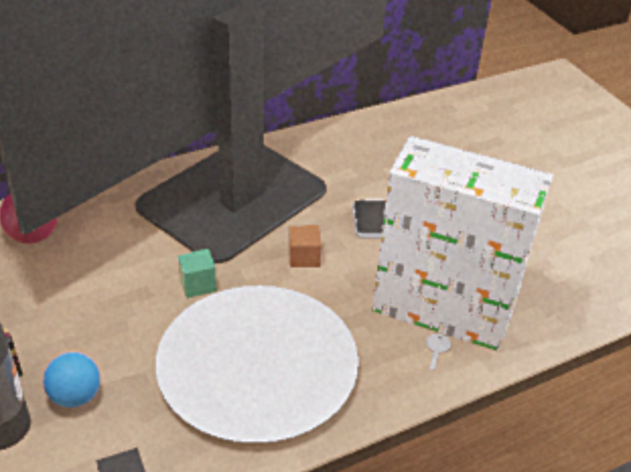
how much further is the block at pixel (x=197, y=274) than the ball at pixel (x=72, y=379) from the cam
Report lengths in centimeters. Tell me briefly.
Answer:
Around 14 cm deeper.
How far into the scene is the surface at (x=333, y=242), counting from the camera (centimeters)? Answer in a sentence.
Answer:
The depth is 112 cm.
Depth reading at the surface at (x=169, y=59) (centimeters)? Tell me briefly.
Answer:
95 cm or so.
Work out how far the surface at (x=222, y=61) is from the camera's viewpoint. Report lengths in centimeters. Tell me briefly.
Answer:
Around 100 cm.
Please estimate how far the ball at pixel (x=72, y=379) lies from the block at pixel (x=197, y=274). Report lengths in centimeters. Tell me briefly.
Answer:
Approximately 20 cm.
